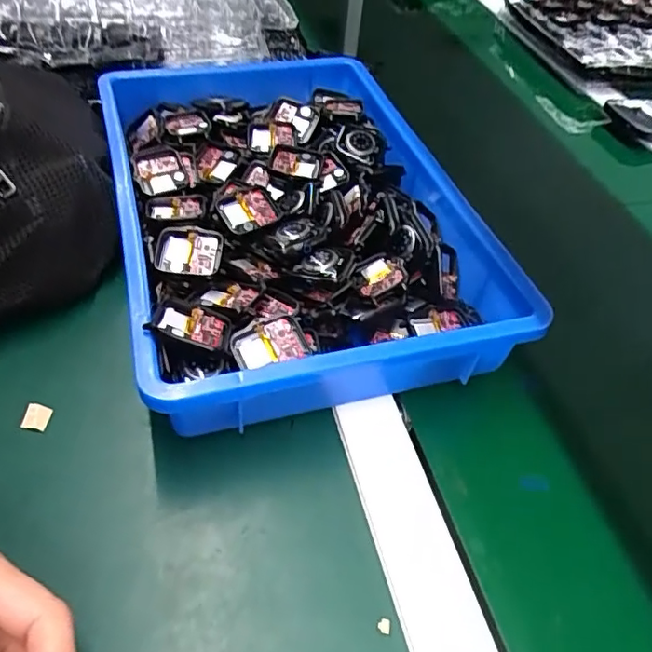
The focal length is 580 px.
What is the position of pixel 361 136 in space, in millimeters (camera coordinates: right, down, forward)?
(31, -162, 494)

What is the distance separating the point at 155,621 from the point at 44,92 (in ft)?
1.28

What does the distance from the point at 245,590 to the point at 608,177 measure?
687 millimetres

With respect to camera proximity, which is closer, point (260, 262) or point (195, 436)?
point (195, 436)

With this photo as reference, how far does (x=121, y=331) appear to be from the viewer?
1.316 ft

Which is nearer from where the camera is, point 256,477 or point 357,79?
point 256,477

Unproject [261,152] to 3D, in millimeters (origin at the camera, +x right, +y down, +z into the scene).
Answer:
(-54, -145, 484)

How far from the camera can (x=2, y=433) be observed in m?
0.35

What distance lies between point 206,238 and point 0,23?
0.32 metres

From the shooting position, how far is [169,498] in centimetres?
33.0

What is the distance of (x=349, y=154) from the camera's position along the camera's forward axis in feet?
1.62

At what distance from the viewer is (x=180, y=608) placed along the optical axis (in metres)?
0.29

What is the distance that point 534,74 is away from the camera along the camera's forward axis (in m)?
0.88

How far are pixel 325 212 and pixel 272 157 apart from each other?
0.263 feet

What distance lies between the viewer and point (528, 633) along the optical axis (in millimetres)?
296

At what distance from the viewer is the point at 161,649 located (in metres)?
0.28

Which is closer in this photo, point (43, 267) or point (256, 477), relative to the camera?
point (256, 477)

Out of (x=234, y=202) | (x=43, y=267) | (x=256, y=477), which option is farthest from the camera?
(x=234, y=202)

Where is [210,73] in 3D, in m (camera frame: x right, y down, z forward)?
(-0.113, -0.245, 0.563)

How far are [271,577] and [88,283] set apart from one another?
0.24m

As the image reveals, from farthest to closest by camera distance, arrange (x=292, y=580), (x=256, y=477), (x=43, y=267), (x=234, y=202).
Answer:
1. (x=234, y=202)
2. (x=43, y=267)
3. (x=256, y=477)
4. (x=292, y=580)

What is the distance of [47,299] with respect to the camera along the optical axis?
0.39 meters

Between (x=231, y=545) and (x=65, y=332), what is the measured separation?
18.8 cm
